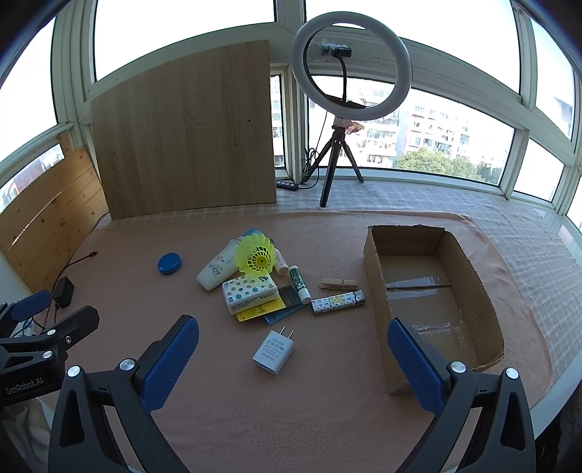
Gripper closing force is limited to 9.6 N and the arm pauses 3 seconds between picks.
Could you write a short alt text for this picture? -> Robot grippers reach over a cloth-covered table with assorted small items and an open box, in front of large windows.
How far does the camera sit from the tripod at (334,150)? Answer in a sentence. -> The tripod at (334,150) is at a depth of 46.4 centimeters.
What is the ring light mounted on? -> a black tripod
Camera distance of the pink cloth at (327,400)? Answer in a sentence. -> Judging by eye, the pink cloth at (327,400) is 21.3 centimeters from the camera.
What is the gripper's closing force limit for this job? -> The gripper's closing force is limited to 9.6 N.
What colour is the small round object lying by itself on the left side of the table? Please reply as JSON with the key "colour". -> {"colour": "blue"}
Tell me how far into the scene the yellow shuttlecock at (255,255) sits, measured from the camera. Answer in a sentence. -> The estimated depth of the yellow shuttlecock at (255,255) from the camera is 32.1 centimeters.
